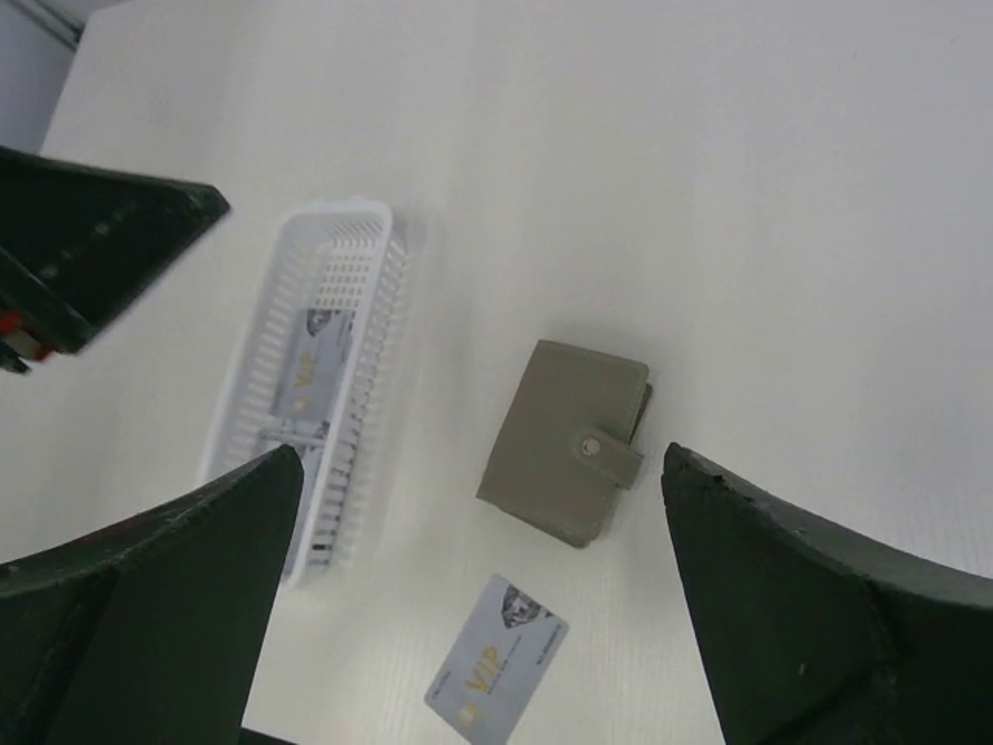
Question: If the white tray seen at (343, 252) stays put, which way does the wallet go to reach it, right or left?
A) left B) right
Answer: A)

Question: which way does the card move in the image to get to the wallet, up or down?
A) down B) up
Answer: B)

Question: Measured from the card, is the white tray seen at (343, 252) up or down in the camera frame?
A) up B) down
Answer: A)

